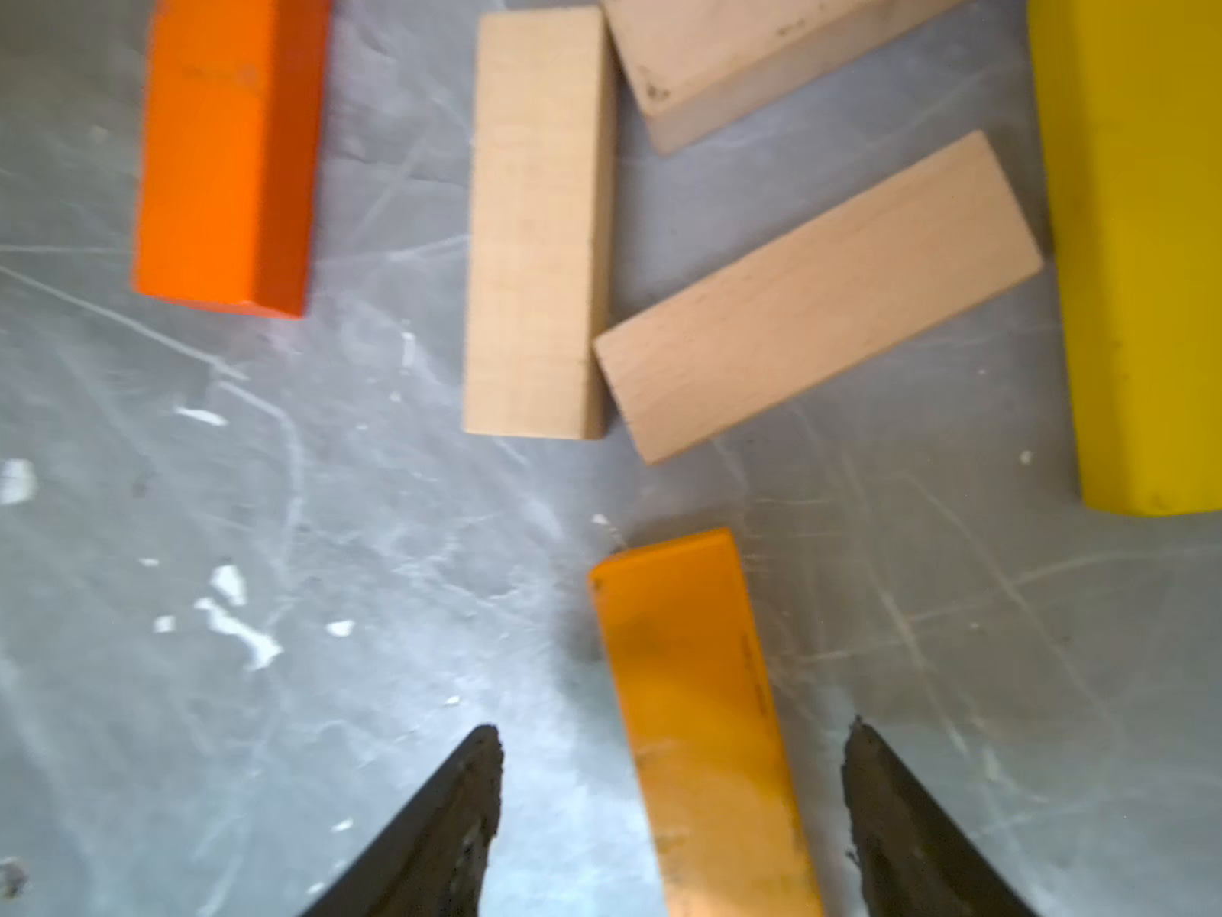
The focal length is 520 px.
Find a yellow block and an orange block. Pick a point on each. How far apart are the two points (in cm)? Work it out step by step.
Yellow block: at (674, 609), depth ≈ 9.7 cm
Orange block: at (236, 55), depth ≈ 10.6 cm
Difference across the image ≈ 13.8 cm
Depth difference = 10.6 - 9.7 = 0.9 cm
Distance = √(difference across the image² + depth difference²) = √(13.8² + 0.9²) = 13.8 cm
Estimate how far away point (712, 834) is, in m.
0.097
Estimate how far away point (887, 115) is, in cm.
10.5
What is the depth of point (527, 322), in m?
0.100
